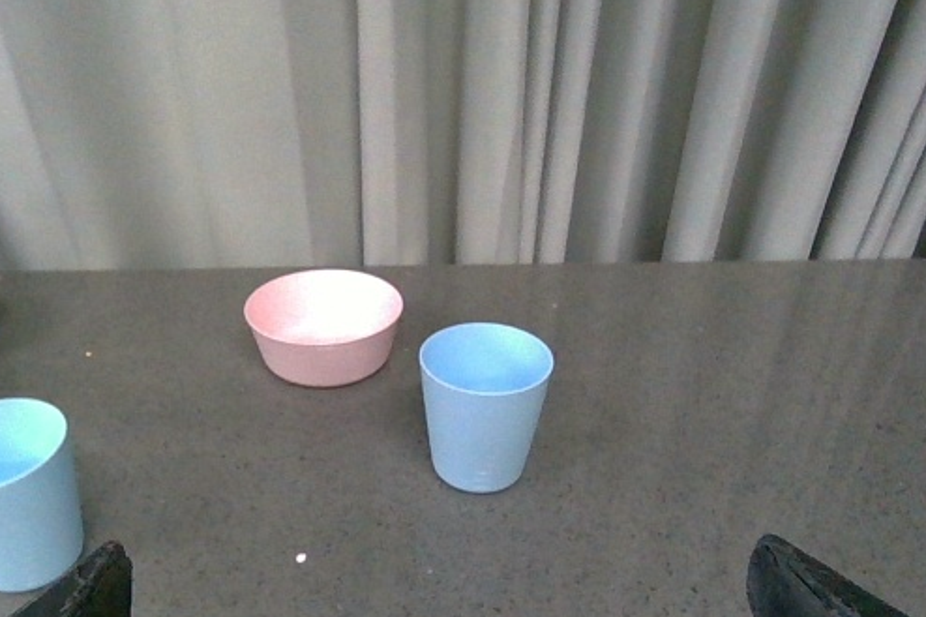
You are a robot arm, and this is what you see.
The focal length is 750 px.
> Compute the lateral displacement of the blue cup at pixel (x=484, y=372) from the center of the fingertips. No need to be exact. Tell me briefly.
6 cm to the right, more or less.
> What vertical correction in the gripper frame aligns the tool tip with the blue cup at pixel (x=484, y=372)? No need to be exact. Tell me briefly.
Move 16 cm down.
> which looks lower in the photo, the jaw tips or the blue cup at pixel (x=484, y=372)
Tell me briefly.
The jaw tips are lower in the photo.
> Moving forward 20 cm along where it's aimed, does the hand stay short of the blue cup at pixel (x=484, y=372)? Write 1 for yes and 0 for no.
1
